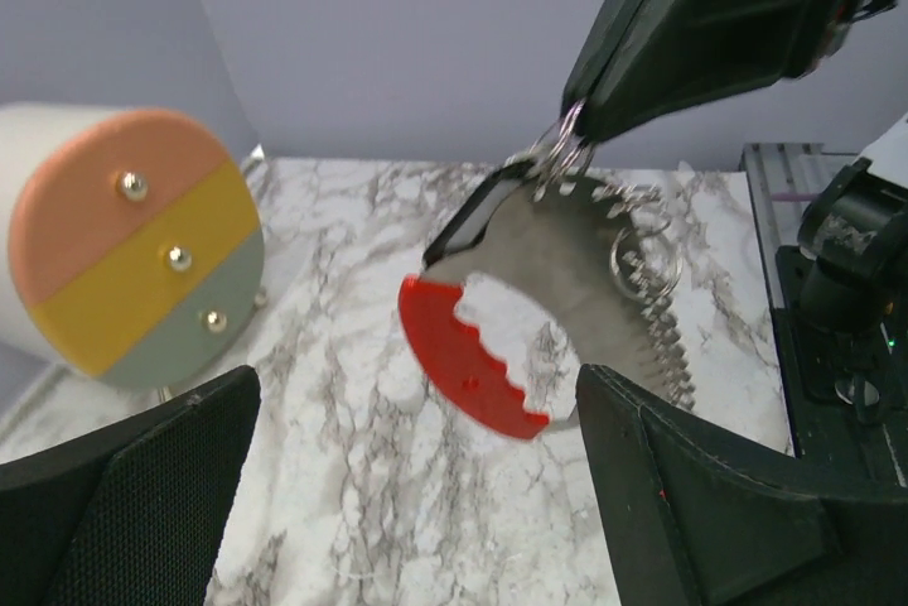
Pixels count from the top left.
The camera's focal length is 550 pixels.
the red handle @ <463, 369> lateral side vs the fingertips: right
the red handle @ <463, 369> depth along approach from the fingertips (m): 0.025
